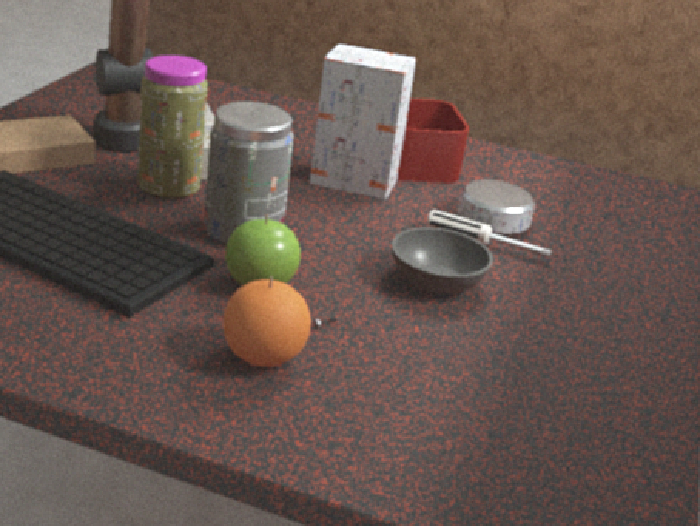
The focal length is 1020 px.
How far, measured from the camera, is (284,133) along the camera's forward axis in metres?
1.037

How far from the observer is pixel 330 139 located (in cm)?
121.6

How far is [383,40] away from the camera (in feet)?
5.151

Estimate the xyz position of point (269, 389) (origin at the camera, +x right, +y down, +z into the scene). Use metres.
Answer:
(-0.069, 0.107, 0.871)

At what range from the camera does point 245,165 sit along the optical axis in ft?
3.379

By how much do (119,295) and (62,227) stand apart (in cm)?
14.1

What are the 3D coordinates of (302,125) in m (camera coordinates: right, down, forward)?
(-0.065, -0.191, 1.417)

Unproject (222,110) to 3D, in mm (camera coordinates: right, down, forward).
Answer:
(-132, -158, 1050)

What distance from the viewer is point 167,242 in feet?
3.399

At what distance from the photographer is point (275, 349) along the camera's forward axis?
864mm

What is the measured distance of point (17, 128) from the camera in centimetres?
121.1

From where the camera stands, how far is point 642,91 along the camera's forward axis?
58.53 inches

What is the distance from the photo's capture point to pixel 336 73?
3.863 ft

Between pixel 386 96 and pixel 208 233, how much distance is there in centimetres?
26.6

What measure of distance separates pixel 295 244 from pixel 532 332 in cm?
24.4

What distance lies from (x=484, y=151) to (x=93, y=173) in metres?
0.537
